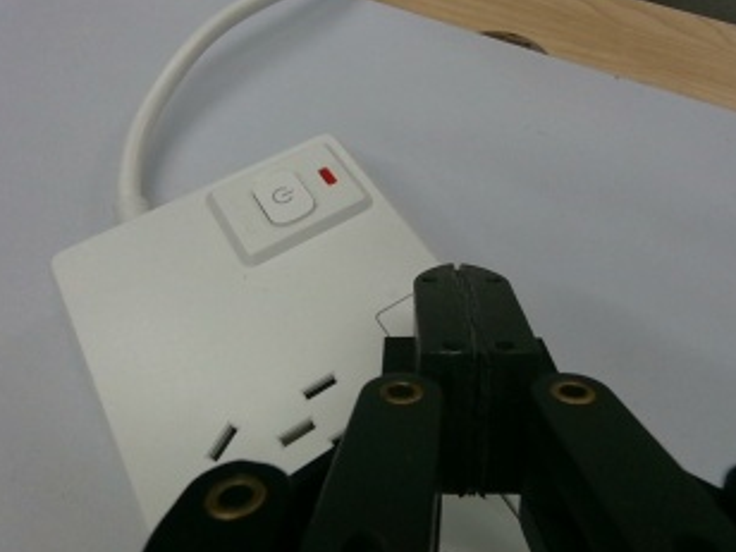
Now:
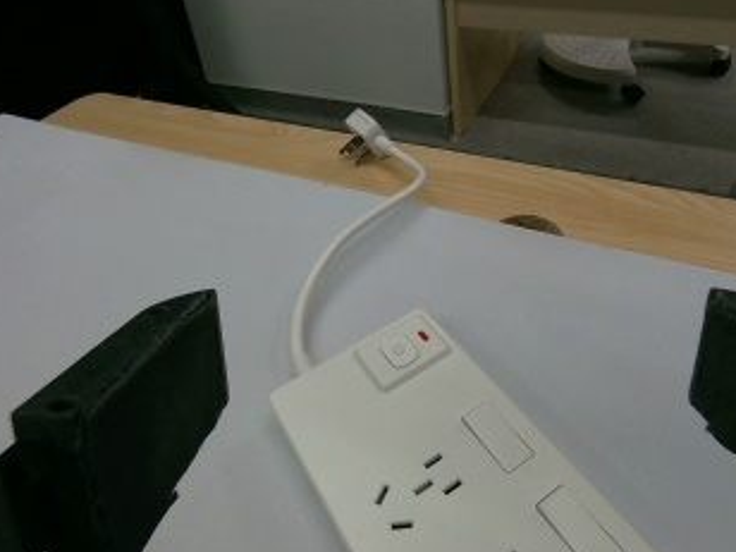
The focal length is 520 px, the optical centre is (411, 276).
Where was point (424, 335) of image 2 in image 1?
[328, 175]
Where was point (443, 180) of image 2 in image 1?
out of view
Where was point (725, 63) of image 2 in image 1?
out of view
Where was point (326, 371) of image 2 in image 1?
[155, 224]
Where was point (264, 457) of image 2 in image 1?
[55, 357]
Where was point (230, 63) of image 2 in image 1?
out of view
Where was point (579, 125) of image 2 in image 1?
out of view
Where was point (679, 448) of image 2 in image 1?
[705, 374]
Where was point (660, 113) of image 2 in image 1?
out of view
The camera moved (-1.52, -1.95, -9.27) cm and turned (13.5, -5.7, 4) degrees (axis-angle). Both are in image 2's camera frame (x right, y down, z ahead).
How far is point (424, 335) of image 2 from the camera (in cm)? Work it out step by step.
Match in image 1: (328, 175)
Lens distortion: small
Corrected for the turn = (328, 175) rotated by (-13.5, 5.7, -4) degrees = (379, 303)
Disparity in x = 379 - 424 = -45 px
Pixels from centre = 379 - 411 = -32 px
Depth = (focal length * move right - pixels from centre * move ahead) / disparity = (520 * (-1.52) - (-32) * (-9.27)) / (-45) = (-790.4 - 296.64) / (-45) = -1087.04 / (-45) = 24.2 cm
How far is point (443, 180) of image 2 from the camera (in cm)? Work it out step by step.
Match in image 1: out of view, so can't triangulate
Depth ≈ 40.7 cm
